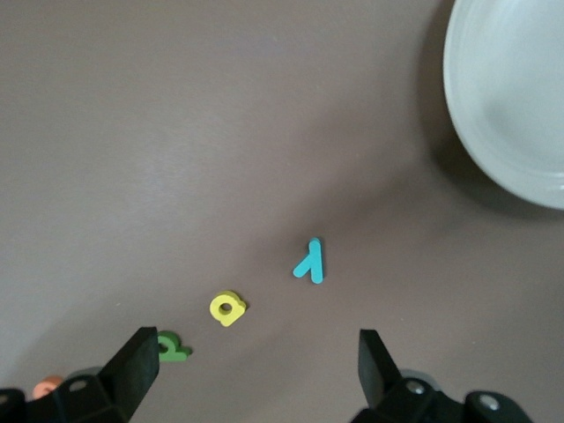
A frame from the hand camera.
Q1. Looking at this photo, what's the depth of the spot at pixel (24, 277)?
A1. Approx. 11.4 in

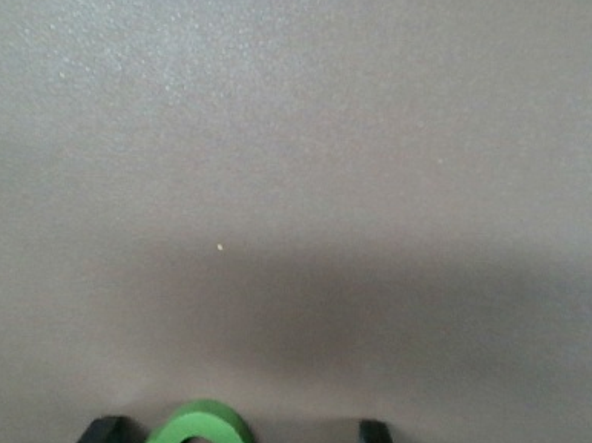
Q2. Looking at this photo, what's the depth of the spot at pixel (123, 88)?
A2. Approx. 5.7 in

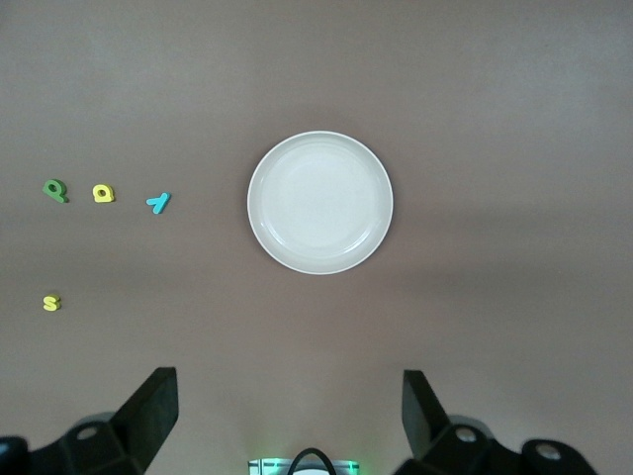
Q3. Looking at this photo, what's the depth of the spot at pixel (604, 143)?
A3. Approx. 20.4 in

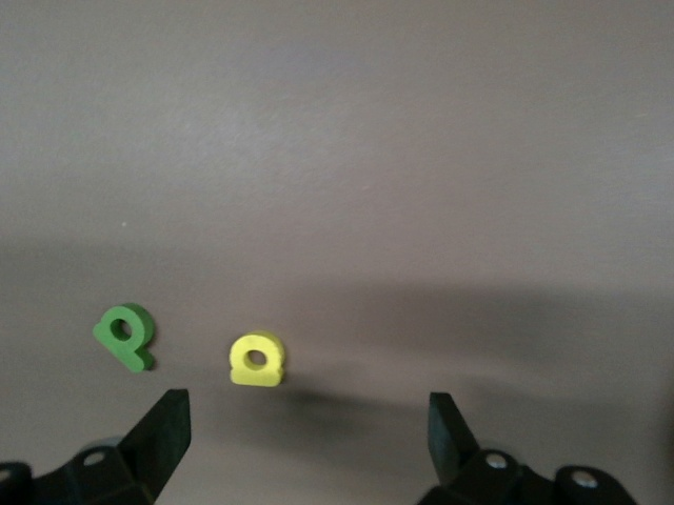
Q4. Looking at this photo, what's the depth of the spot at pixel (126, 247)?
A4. Approx. 8.0 in

